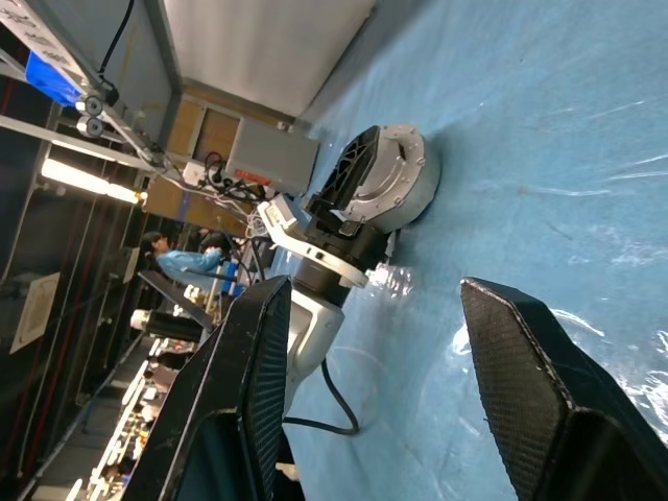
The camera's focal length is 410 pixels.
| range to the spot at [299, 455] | 15.5 inches |
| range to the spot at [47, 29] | 17.5 inches |
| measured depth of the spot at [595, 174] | 6.8 inches |
